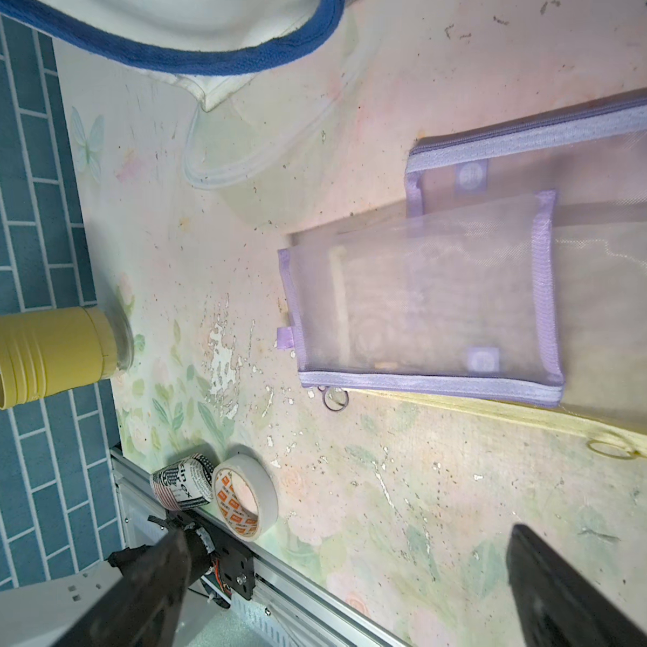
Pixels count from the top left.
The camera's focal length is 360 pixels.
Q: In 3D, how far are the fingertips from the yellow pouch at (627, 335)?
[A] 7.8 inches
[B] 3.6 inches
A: A
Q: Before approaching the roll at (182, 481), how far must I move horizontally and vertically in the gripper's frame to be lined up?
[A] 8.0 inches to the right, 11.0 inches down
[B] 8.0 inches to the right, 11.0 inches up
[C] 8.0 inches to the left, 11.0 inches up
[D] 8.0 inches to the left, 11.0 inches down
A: D
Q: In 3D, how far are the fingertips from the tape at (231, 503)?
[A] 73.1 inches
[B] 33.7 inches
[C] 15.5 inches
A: C
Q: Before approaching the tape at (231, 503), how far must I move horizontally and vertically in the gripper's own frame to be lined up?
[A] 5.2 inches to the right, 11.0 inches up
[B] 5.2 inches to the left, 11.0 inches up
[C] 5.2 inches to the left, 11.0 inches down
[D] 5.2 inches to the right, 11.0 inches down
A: C
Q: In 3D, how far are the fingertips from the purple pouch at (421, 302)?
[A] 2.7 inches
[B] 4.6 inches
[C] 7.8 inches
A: C
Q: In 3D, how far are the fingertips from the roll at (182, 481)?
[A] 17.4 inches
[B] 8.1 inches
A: A
